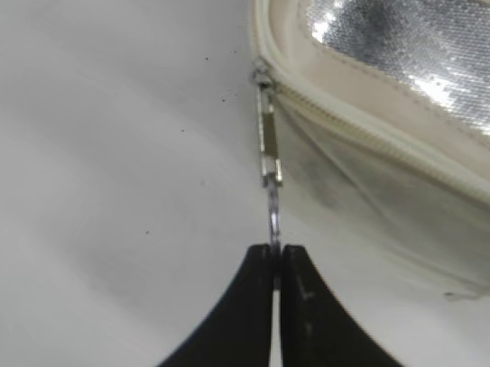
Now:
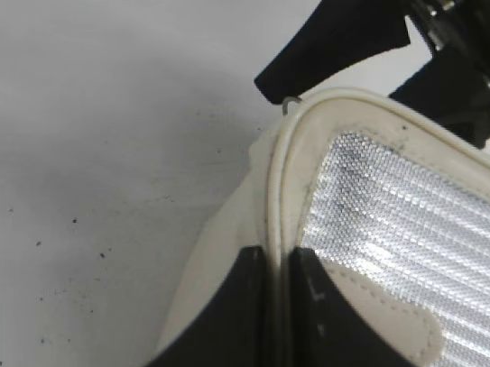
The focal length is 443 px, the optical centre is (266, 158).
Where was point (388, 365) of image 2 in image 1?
on the gripper
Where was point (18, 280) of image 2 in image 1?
[201, 25]
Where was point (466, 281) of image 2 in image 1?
out of view
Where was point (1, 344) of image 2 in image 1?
[184, 59]
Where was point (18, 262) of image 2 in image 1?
[203, 14]
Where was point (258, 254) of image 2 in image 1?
on the gripper
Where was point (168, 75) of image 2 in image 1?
out of view
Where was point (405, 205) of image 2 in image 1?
out of view
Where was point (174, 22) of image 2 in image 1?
out of view
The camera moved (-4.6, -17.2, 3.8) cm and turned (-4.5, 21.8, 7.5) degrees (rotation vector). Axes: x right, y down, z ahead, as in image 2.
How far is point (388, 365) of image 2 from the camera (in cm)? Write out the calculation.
Same point in image 1: it moves with the camera, so can't triangulate
Estimated depth ≈ 6.8 cm
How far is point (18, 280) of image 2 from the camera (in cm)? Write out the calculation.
Same point in image 1: (201, 25)
Lens distortion: small
With the camera's turn undone = (201, 25) rotated by (4.5, -21.8, -7.5) degrees = (-20, -14)
Disparity in y = -14 − 280 = -294 px
Pixels from centre = -14 − 158 = -172 px
Depth = (focal length × move down − pixels from centre × move ahead) ÷ disparity = (443 × (-17.2) − (-172) × 3.8) ÷ (-294) = (-7619.6 − (-653.6)) ÷ (-294) = -6966 ÷ (-294) = 23.7 cm
